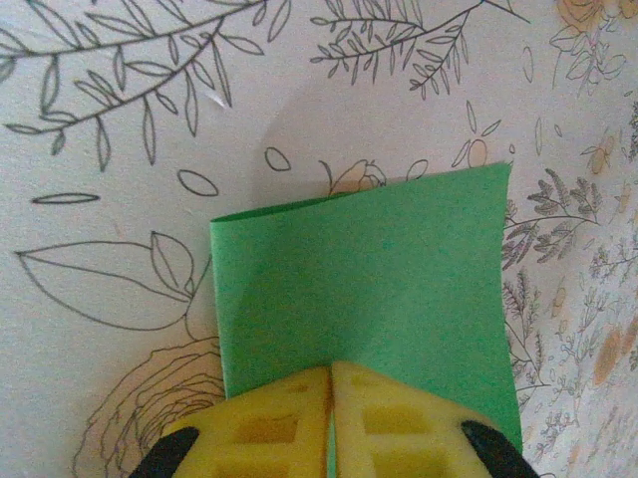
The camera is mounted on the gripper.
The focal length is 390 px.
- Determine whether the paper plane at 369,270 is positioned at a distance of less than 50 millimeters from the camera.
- No
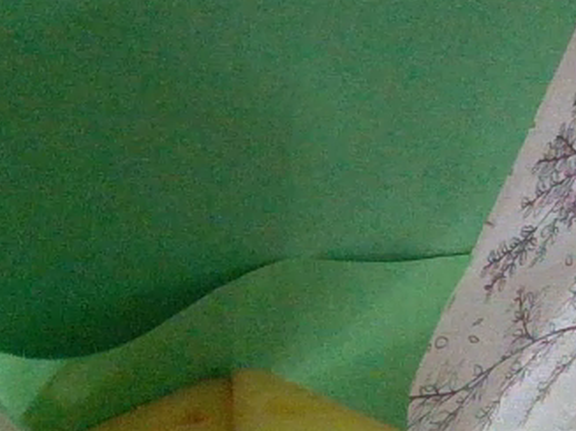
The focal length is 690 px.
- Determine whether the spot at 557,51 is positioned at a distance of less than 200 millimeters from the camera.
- Yes
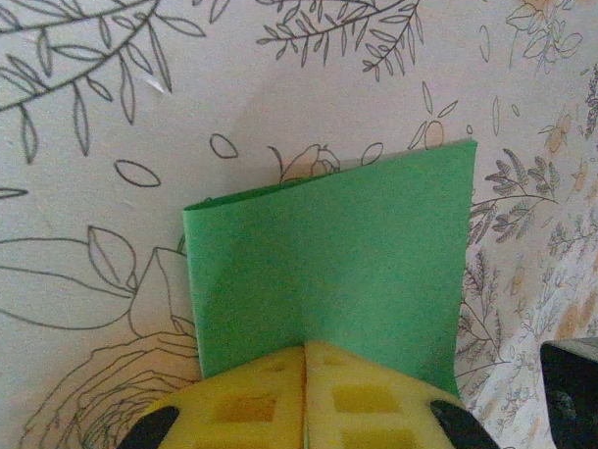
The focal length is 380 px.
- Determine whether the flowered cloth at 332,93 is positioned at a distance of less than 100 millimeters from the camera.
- Yes
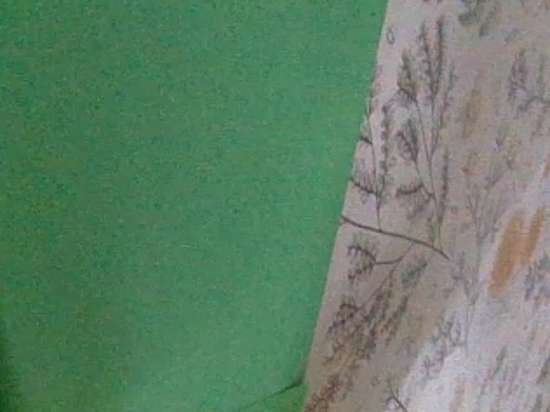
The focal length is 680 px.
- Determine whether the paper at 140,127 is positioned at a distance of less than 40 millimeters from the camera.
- No
